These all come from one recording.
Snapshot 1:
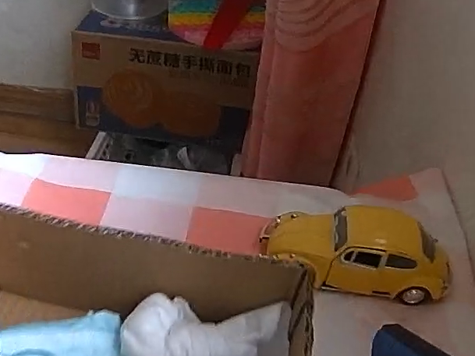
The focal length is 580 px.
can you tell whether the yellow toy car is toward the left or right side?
Right
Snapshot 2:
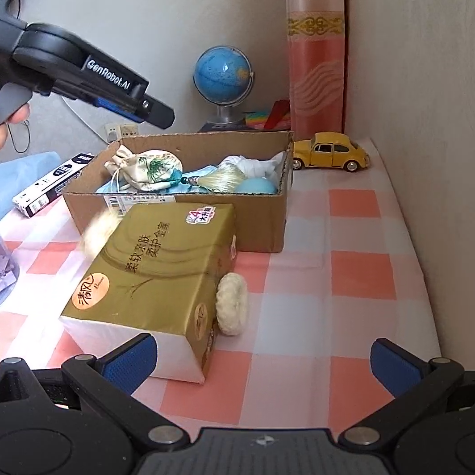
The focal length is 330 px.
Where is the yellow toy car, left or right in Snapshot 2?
Right
